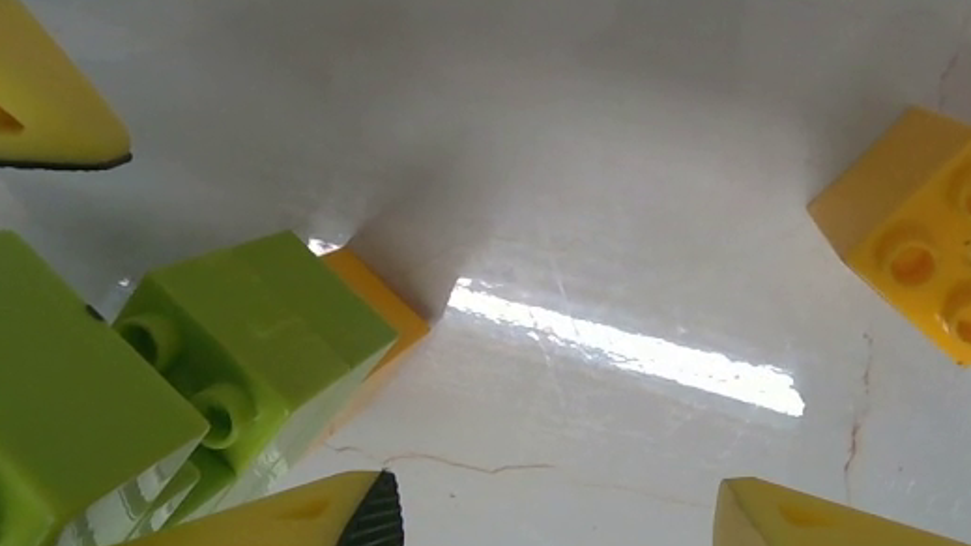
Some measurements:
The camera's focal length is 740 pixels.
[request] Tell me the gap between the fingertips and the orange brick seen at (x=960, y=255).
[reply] roughly 0.085 meters
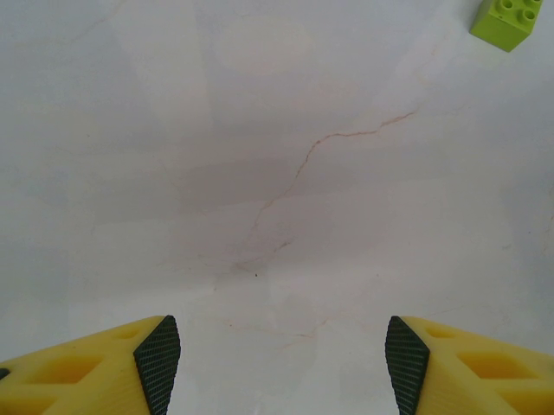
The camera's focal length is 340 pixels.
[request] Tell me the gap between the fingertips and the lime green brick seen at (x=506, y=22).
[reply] roughly 0.249 meters
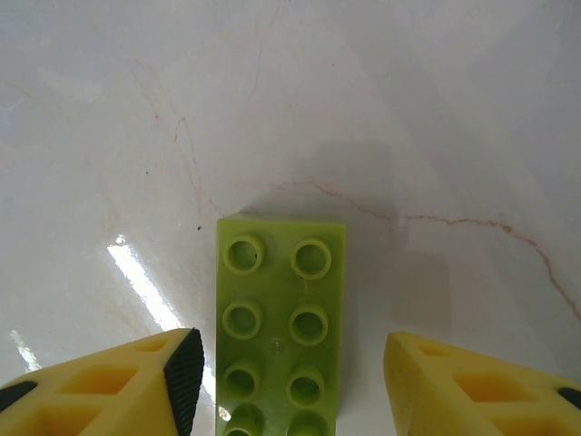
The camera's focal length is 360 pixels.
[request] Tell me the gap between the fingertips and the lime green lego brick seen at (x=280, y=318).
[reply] roughly 0.009 meters
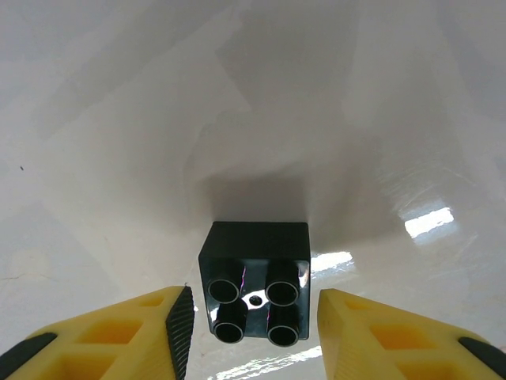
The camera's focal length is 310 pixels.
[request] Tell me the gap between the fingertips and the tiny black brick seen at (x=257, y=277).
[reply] roughly 0.012 meters
